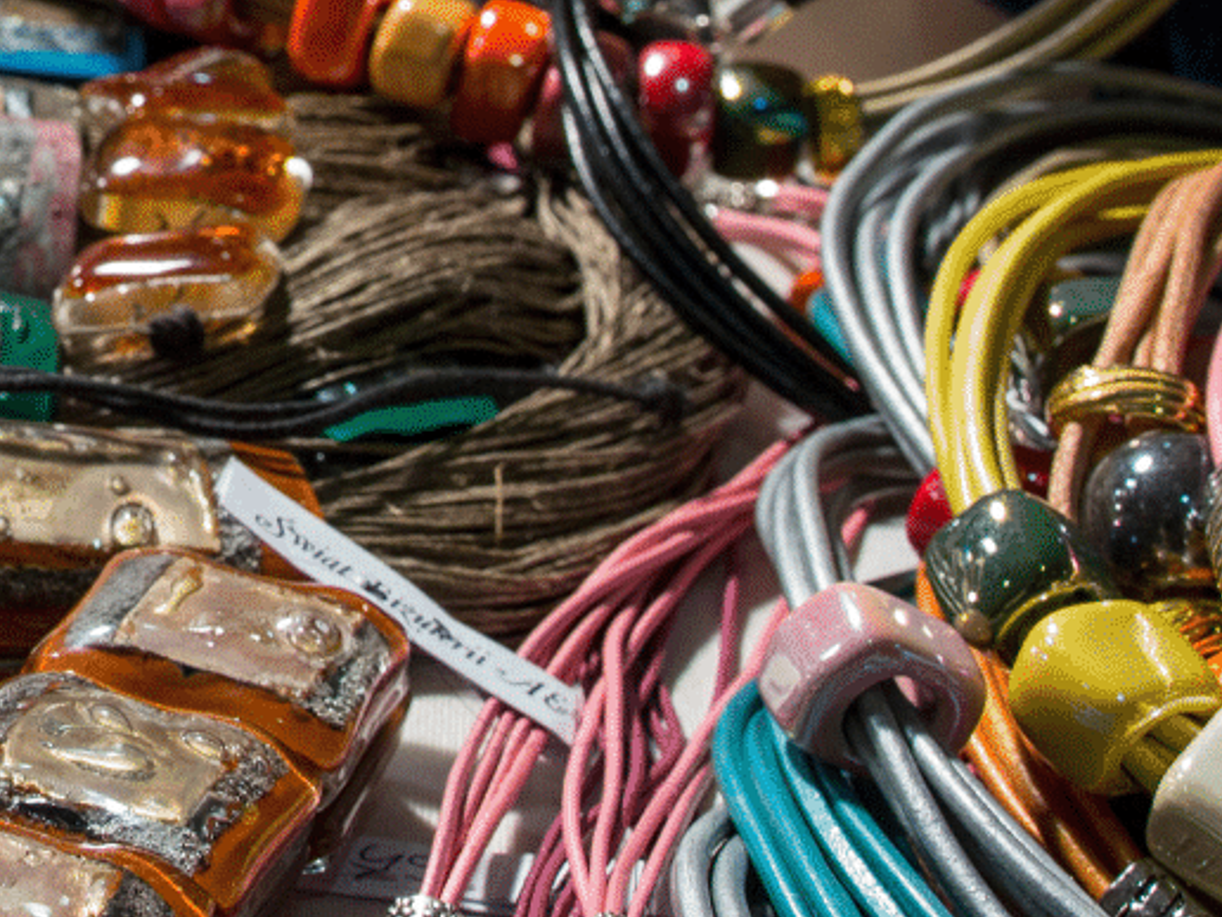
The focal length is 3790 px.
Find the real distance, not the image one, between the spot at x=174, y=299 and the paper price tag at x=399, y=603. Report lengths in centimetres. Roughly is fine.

7 cm

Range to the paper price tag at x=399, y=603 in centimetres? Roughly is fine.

53 cm

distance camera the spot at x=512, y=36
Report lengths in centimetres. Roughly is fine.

64 cm

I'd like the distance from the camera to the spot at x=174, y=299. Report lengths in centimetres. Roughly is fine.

57 cm

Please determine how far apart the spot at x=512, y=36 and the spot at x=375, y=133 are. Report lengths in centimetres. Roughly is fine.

3 cm

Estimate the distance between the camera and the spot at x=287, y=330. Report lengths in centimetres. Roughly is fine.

58 cm

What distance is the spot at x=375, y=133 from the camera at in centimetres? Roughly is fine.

65 cm

